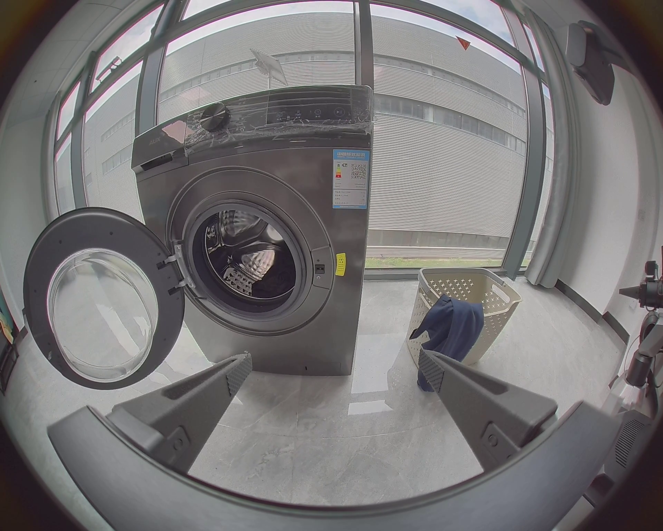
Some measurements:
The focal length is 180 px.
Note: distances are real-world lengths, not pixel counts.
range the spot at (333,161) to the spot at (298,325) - 414 mm
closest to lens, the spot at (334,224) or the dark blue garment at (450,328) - The spot at (334,224)
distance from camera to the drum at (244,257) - 639 mm
